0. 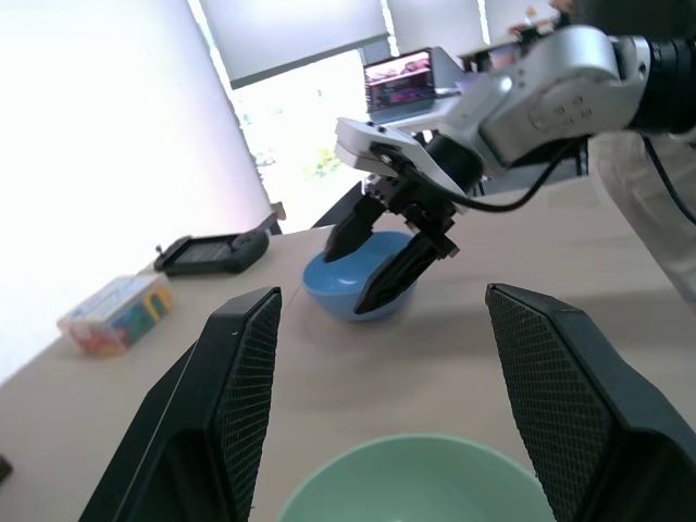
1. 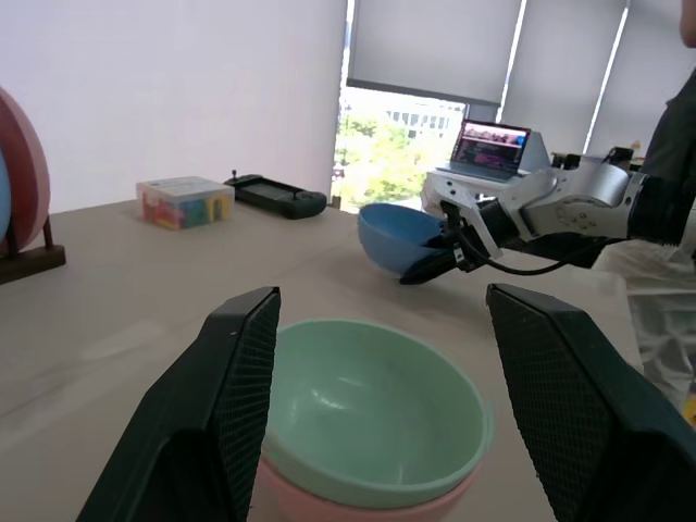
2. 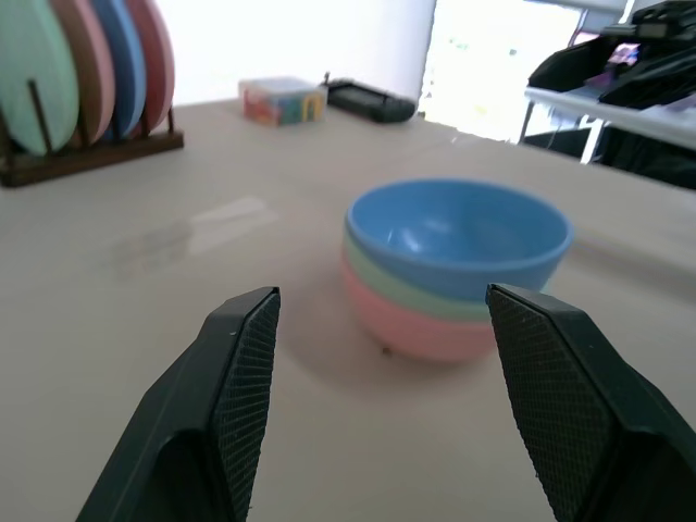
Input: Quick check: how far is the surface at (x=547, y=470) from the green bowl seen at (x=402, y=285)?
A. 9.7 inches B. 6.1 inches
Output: B. 6.1 inches
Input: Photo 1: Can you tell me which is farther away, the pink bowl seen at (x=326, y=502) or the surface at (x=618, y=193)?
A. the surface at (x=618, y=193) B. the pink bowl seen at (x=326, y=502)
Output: A. the surface at (x=618, y=193)
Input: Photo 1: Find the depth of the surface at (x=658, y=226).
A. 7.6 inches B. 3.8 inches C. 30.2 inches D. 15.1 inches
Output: D. 15.1 inches
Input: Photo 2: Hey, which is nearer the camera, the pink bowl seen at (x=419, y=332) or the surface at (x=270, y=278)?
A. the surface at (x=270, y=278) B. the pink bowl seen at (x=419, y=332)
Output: B. the pink bowl seen at (x=419, y=332)
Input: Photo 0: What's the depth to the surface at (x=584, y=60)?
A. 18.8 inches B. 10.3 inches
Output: B. 10.3 inches
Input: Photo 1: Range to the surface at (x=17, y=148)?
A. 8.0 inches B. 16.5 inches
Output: B. 16.5 inches
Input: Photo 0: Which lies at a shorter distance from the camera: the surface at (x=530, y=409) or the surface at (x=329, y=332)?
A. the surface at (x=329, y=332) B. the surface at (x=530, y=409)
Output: B. the surface at (x=530, y=409)
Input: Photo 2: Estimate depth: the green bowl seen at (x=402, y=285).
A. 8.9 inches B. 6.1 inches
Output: A. 8.9 inches
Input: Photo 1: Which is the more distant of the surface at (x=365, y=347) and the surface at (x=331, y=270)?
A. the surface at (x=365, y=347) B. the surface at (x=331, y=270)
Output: B. the surface at (x=331, y=270)
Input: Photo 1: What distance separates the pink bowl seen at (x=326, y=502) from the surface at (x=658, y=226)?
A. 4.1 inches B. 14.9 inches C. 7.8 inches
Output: B. 14.9 inches
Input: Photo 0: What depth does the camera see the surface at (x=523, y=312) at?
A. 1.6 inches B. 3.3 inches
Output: B. 3.3 inches
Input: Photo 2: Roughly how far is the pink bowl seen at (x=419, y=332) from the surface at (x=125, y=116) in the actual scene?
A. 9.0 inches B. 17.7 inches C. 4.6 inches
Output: B. 17.7 inches
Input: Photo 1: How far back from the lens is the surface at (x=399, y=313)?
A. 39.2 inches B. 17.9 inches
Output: B. 17.9 inches
